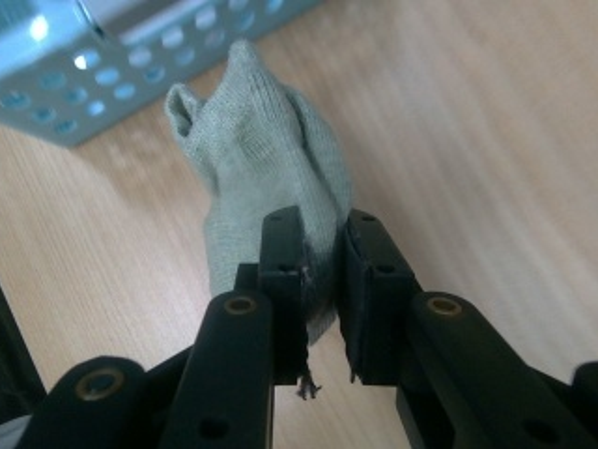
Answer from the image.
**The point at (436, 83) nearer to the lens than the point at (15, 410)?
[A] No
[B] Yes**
B

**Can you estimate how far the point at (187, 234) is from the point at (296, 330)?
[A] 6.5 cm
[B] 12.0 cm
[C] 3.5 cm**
B

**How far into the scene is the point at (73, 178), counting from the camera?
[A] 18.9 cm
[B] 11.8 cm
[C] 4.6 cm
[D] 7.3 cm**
A

